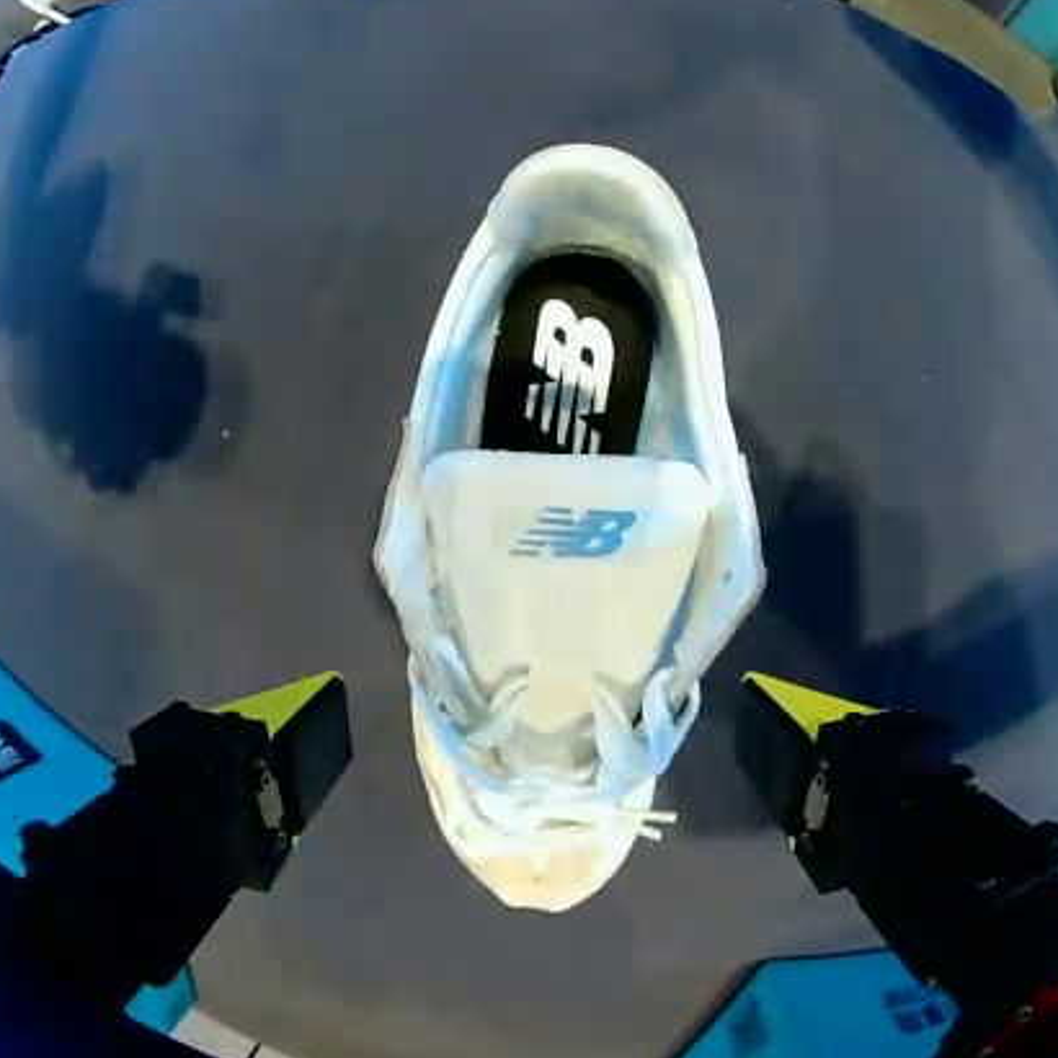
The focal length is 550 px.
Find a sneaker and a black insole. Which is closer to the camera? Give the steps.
Sneaker: at (563, 623), depth ≈ 13.6 cm
Black insole: at (574, 375), depth ≈ 19.3 cm
Depths: 13.6 < 19.3
Closer to the camera: sneaker
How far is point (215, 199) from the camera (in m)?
0.247
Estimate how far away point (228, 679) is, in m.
0.242
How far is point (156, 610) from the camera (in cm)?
24.5
